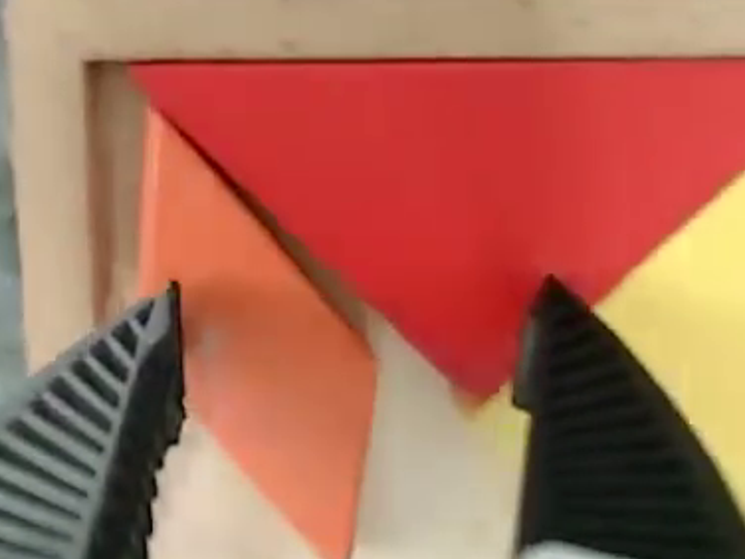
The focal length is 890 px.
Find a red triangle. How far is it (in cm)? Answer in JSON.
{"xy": [450, 181], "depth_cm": 12.3}
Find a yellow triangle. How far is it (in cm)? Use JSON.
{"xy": [720, 310], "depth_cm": 13.0}
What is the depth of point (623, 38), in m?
0.119
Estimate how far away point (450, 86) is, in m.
0.120
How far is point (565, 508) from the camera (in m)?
0.086
